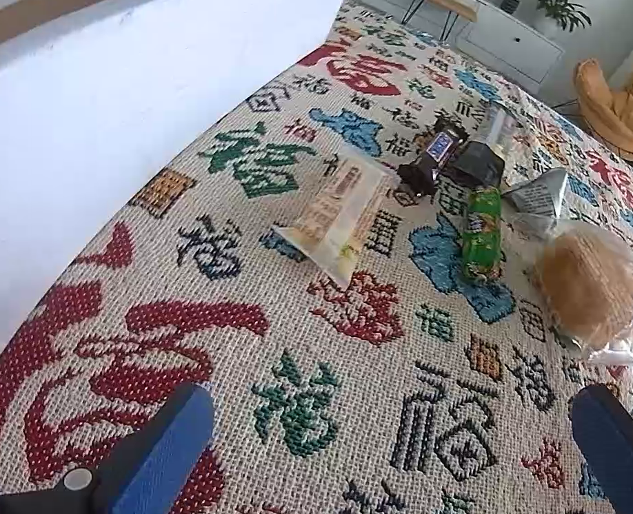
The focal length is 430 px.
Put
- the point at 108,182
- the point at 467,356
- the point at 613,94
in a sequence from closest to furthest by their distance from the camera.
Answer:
the point at 108,182, the point at 467,356, the point at 613,94

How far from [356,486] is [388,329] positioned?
0.078 metres

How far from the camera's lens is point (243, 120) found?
27.1 centimetres

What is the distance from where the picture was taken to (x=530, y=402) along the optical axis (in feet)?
0.622

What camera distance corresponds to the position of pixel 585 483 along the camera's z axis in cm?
16.3

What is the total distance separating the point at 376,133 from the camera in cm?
31.5

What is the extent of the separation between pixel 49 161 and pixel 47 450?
9.7 cm

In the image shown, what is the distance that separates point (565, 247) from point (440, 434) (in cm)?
14.5

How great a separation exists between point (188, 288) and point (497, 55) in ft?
9.302

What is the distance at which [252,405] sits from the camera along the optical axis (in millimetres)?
154

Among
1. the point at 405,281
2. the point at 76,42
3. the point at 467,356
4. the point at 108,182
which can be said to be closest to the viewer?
the point at 76,42

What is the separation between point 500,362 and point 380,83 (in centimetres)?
28.5

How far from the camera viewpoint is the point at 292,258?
206 mm

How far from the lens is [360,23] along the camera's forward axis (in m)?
0.506

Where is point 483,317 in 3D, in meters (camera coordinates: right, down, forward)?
(0.092, 0.034, 0.221)

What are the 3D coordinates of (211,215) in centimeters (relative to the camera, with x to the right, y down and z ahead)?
(-5.3, -2.1, 20.8)

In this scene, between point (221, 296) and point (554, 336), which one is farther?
point (554, 336)

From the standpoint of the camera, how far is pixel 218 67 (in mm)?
212

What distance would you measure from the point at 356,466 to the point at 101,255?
13.9 cm

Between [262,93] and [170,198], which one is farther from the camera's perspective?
[262,93]

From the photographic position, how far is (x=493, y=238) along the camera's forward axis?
0.760 feet

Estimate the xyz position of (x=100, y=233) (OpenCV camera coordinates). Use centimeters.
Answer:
(-10.2, -1.1, 18.0)

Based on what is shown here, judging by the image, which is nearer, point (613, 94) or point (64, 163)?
point (64, 163)
